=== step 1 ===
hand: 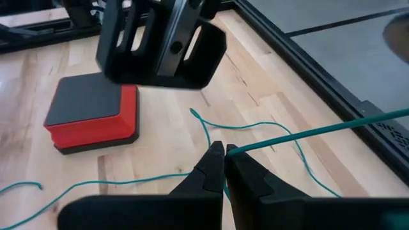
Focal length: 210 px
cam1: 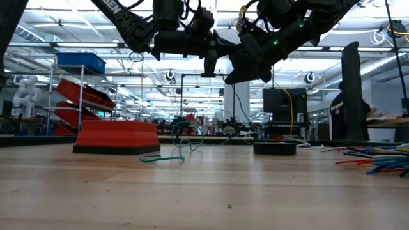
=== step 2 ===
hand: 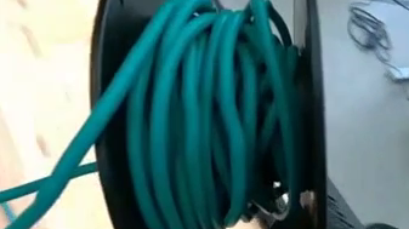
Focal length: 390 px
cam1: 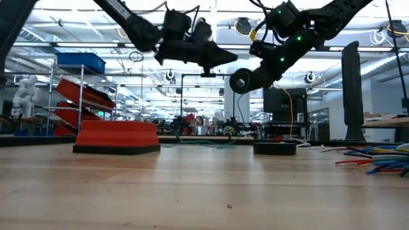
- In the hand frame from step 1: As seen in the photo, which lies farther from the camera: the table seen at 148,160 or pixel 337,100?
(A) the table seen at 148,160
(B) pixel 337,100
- B
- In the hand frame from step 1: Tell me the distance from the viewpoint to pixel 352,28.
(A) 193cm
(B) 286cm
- A
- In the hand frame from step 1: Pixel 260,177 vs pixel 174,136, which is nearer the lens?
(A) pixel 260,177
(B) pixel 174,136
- A
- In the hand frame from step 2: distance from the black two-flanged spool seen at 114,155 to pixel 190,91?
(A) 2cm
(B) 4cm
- A
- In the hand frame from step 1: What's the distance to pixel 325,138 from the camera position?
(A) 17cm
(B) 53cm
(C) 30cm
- C
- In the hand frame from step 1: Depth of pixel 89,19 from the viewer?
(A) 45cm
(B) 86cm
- A
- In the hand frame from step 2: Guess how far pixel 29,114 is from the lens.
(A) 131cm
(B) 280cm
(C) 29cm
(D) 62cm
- C
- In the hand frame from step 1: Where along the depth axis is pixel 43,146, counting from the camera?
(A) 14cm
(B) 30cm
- B
